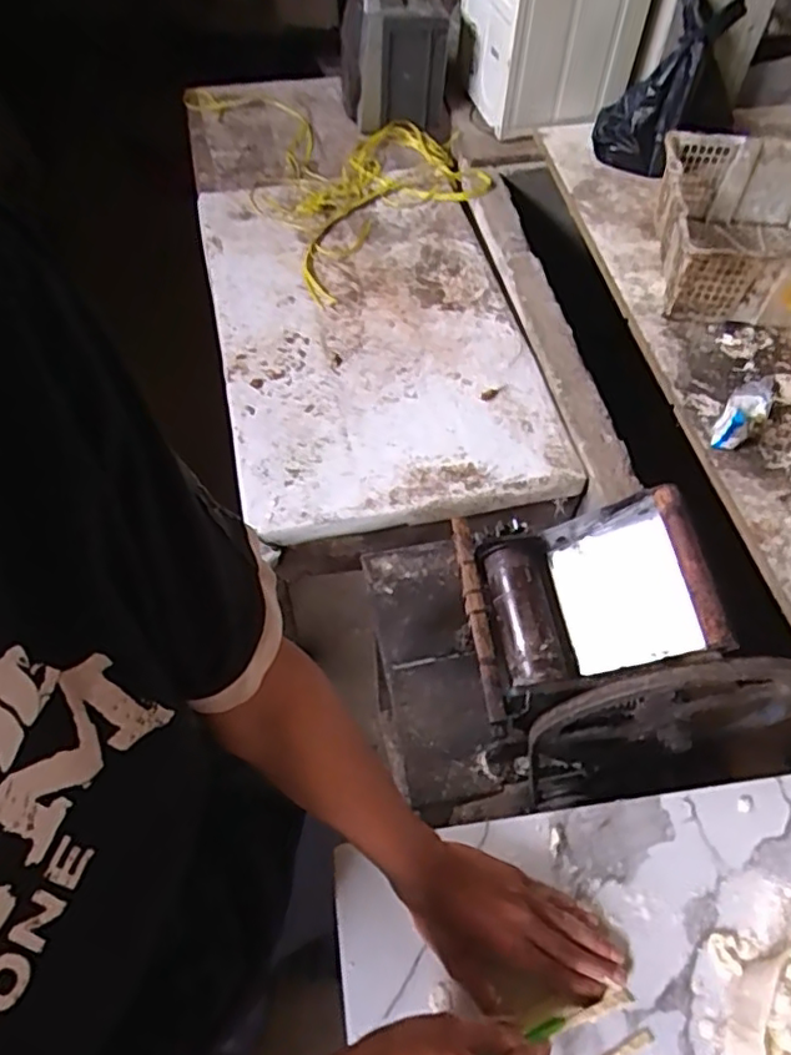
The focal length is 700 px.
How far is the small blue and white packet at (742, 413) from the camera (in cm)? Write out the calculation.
Opposite edges: (766, 376), (724, 450)
Real size ≈ 13.2 cm
Apparent size = √((766 - 724)² + (450 - 376)²) = 85 px
Depth = focal length × real size / apparent size = 700 × 13.2 / 85 = 108.7 cm
